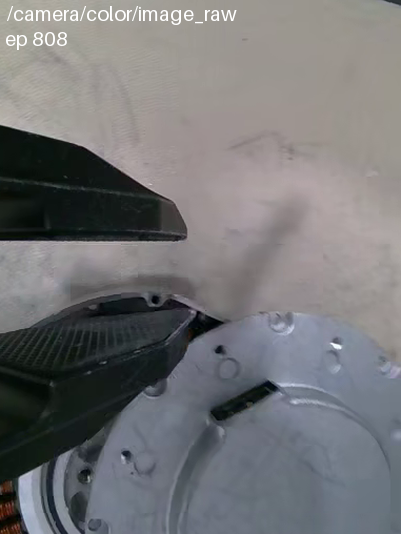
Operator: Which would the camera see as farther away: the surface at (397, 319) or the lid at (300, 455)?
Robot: Of the surface at (397, 319) and the lid at (300, 455), the camera is farther from the surface at (397, 319).
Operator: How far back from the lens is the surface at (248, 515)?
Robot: The camera is separated from the surface at (248, 515) by 0.094 m.
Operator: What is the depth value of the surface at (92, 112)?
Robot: The surface at (92, 112) sits 0.126 m from the camera.
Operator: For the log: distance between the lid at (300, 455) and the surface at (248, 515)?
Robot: A straight line from the lid at (300, 455) to the surface at (248, 515) would be 0.017 m long.
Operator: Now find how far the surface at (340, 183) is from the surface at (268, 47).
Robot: A straight line from the surface at (268, 47) to the surface at (340, 183) would be 0.054 m long.
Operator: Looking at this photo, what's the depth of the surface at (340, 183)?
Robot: Measured from the camera, the surface at (340, 183) is 0.144 m away.
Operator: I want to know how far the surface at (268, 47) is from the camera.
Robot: The depth of the surface at (268, 47) is 0.138 m.
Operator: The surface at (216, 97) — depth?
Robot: The depth of the surface at (216, 97) is 0.134 m.
